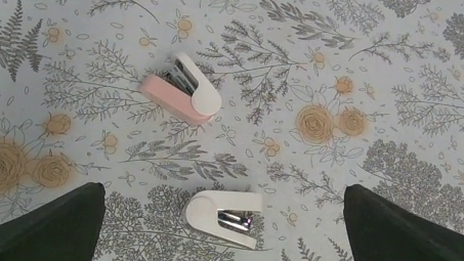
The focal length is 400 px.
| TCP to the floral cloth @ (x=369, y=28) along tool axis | 28.7 centimeters |
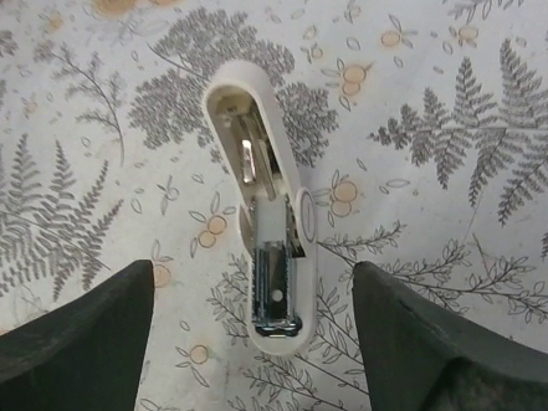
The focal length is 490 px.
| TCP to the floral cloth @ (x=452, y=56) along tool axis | 11.0 centimeters |
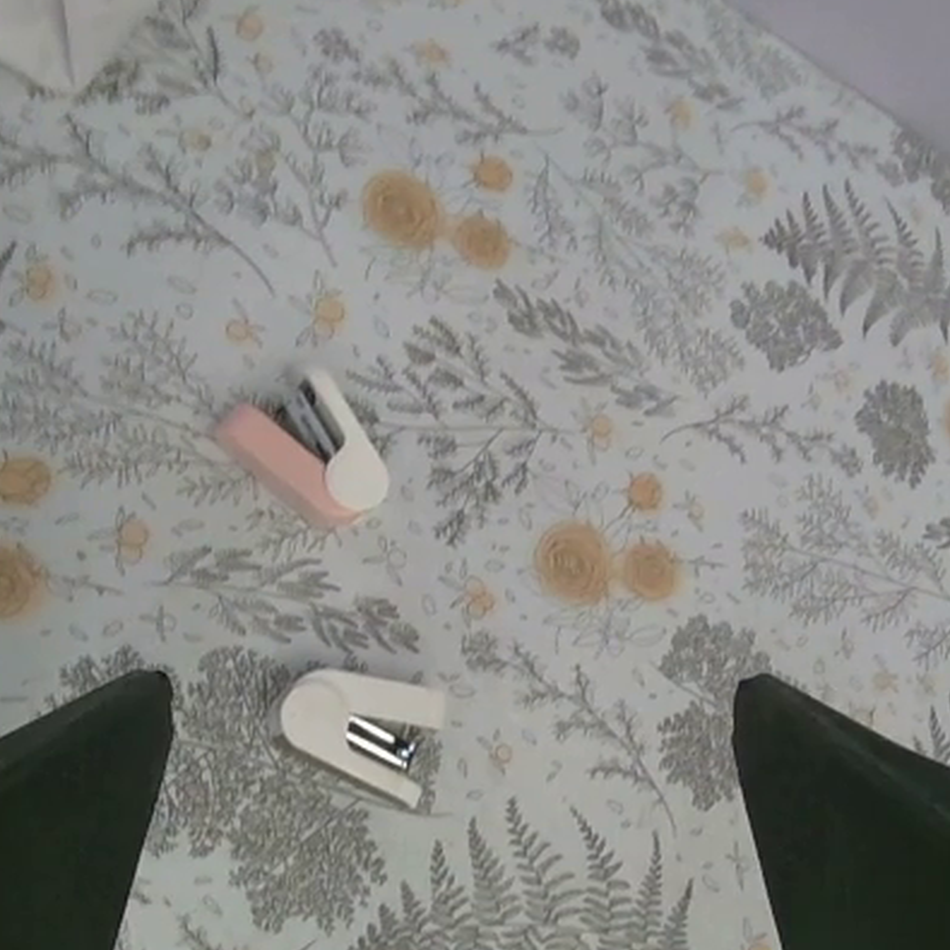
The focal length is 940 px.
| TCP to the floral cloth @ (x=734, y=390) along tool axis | 30.3 centimeters |
